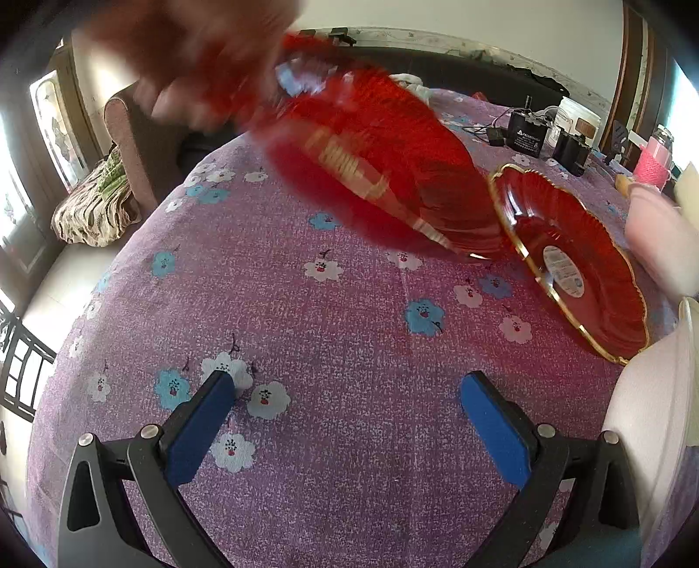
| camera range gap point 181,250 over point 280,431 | 5.7cm |
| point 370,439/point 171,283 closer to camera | point 370,439 |
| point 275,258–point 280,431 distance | 9.8cm |
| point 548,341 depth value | 12.1cm |
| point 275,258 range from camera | 15.5cm |
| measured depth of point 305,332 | 12.7cm |
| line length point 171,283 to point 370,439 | 14.2cm |
